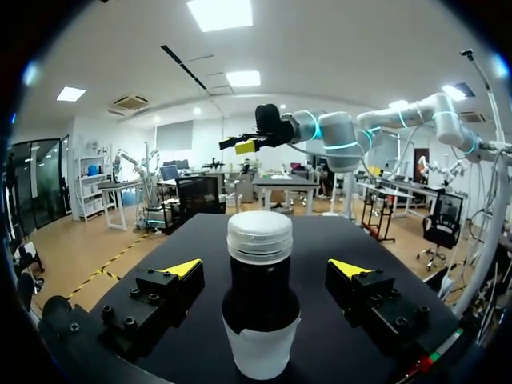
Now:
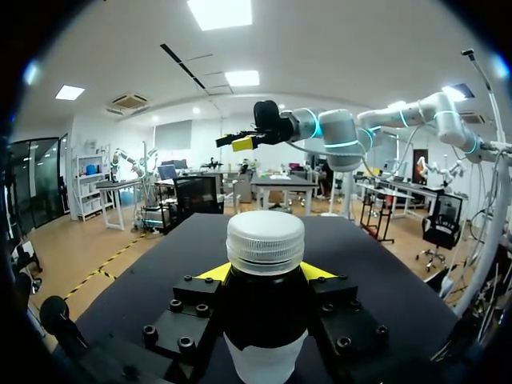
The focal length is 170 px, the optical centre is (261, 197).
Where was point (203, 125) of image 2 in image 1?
[204, 125]
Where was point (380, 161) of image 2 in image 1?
[381, 160]
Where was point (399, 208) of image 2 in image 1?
[400, 207]
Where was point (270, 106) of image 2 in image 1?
[271, 110]
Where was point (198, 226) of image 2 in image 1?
[201, 225]
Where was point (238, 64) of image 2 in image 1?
[238, 65]
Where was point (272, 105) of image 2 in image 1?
[273, 108]
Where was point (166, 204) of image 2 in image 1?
[168, 204]
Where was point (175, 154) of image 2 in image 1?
[177, 155]
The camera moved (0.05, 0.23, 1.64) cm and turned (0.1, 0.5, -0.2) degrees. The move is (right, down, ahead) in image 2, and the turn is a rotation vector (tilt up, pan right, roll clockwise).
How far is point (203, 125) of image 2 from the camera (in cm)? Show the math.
Match in image 1: (204, 125)
Lens distortion: too large to triangulate
Depth by eye: about 364.9 cm
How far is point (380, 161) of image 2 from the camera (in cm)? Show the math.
Match in image 1: (381, 160)
Lens distortion: too large to triangulate
Depth by eye: about 405.3 cm
